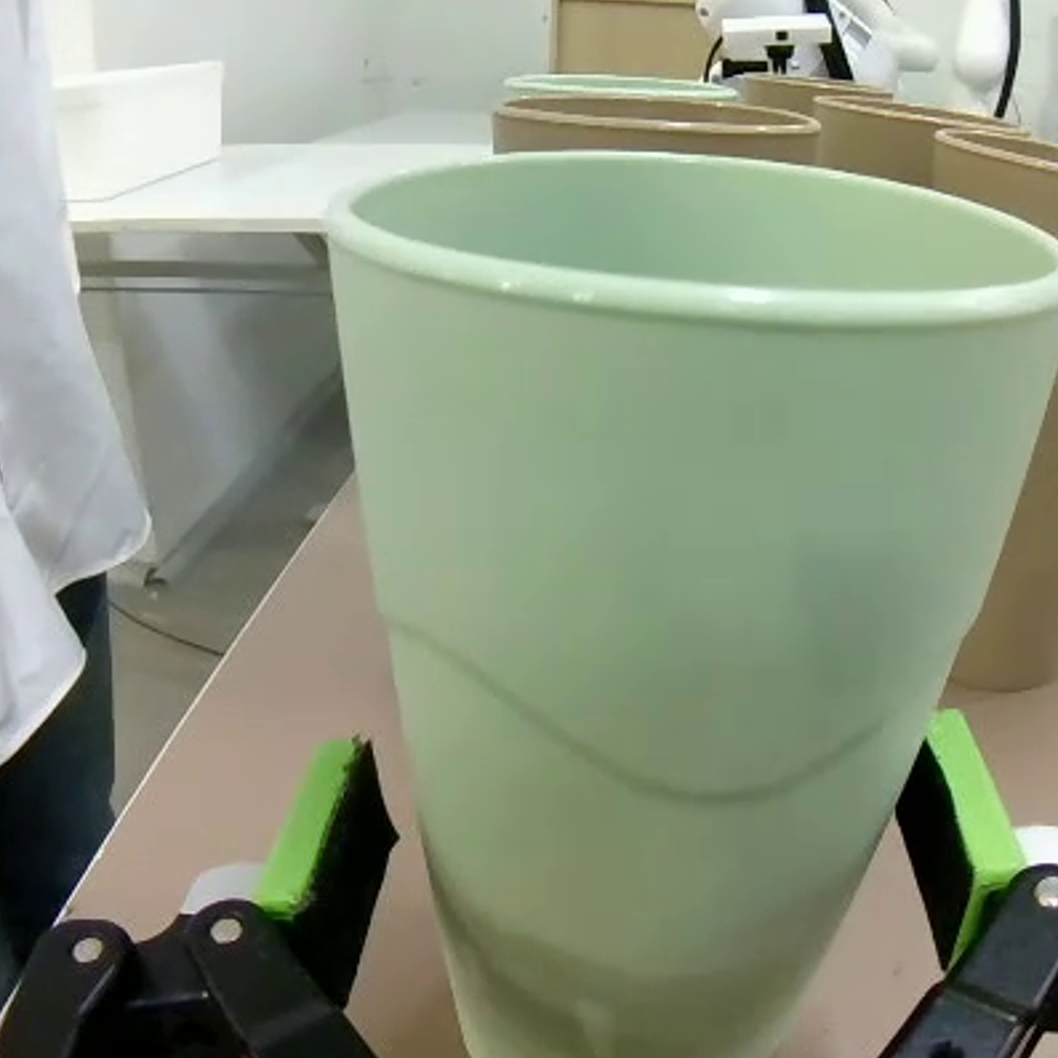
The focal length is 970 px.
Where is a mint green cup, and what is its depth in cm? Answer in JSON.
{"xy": [696, 417], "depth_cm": 6.5}
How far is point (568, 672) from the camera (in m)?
0.079
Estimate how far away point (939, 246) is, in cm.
10.4
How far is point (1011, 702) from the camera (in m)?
0.267
